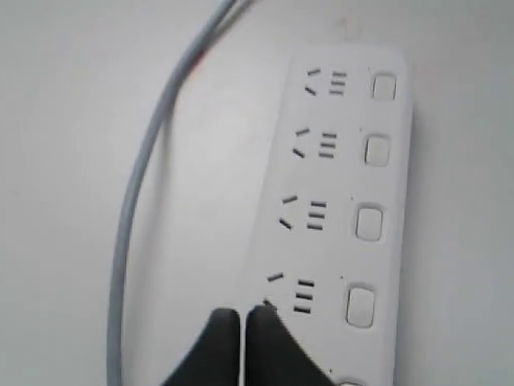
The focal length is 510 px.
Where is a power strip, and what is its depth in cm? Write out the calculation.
Position in the image: (322, 266)
Opposite edges: (255, 224), (401, 234)
Size in the image = √((401 - 255)² + (234 - 224)²) = 146 px
Physical size ≈ 6.5 cm
Depth = focal length × physical size / size in the image = 510 × 6.5 / 146 = 22.7 cm
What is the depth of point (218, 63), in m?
0.332
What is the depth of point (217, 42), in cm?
34.0
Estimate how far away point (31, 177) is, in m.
0.308
